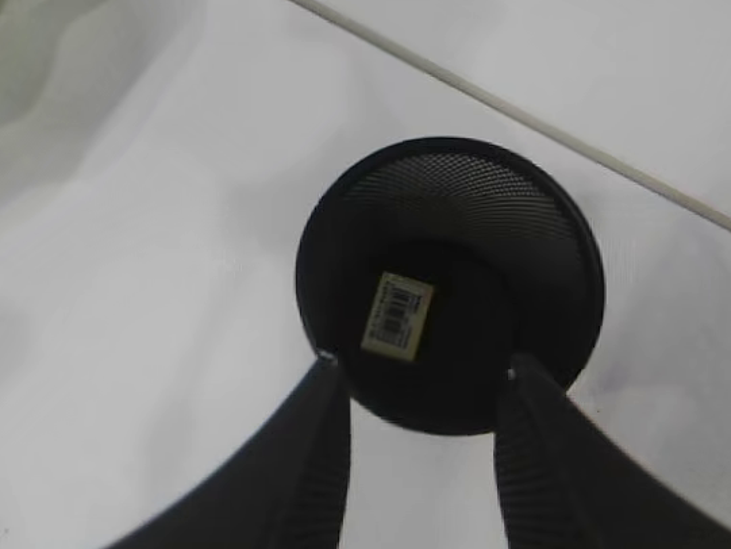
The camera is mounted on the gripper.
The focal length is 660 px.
The physical width of the eraser near 399,313 comes out to 22mm.
Relative to the camera, the eraser near 399,313 sits at a depth of 264mm.
The maximum extent of the eraser near 399,313 is roughly 32mm.
